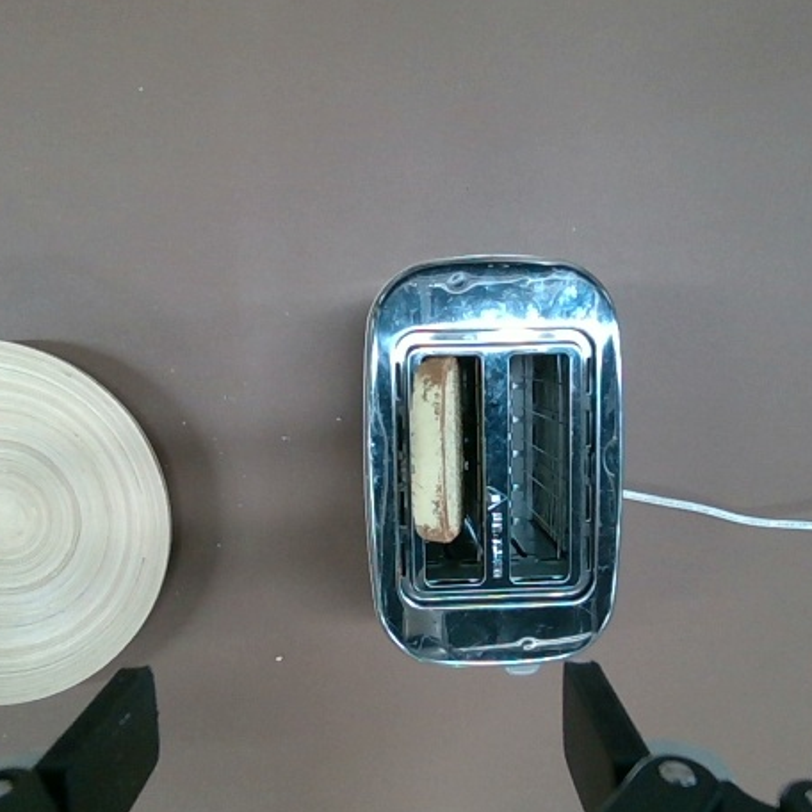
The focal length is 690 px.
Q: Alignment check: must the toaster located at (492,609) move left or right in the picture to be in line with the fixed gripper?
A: left
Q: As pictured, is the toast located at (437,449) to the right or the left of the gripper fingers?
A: right
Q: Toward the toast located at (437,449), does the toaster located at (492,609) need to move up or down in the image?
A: up
